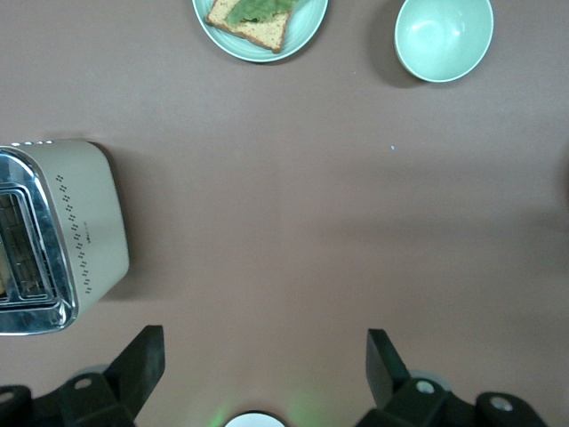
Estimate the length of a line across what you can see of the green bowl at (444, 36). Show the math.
Actual size ≈ 13.2 cm
Opposite edges: (395, 41), (491, 41)
Apparent size = 491 - 395 = 96 px
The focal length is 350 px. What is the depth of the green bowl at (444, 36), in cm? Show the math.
Distance from the camera = focal length · actual size / apparent size = 350 · 13.2 / 96 = 48.1 cm
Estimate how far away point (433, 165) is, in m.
0.57
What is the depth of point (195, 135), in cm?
56.3
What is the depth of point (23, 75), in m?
0.54
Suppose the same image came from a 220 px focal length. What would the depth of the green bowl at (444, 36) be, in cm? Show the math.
Distance from the camera = focal length · actual size / apparent size = 220 · 13.2 / 96 = 30.2 cm
